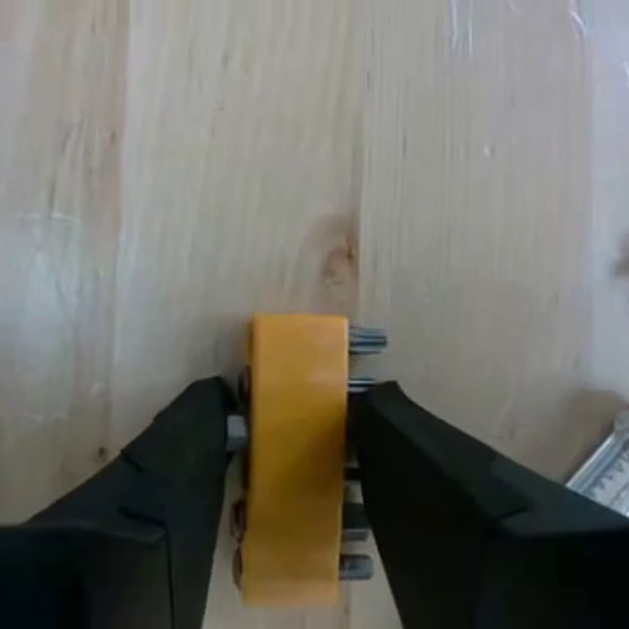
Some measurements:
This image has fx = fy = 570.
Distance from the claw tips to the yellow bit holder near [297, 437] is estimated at 1.2 centimetres.
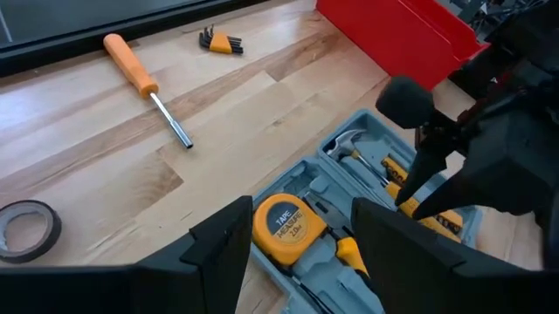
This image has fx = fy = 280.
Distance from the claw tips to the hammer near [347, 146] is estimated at 24.7 centimetres.
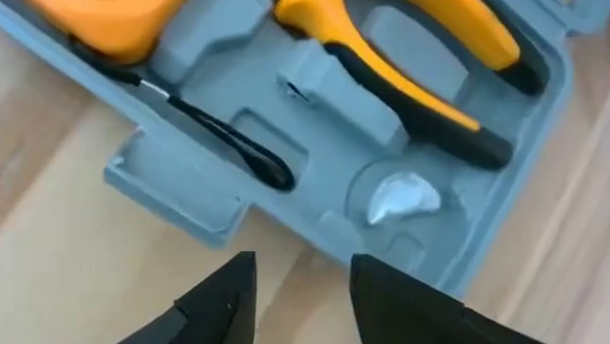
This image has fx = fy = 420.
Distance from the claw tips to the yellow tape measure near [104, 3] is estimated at 9.6 centimetres.
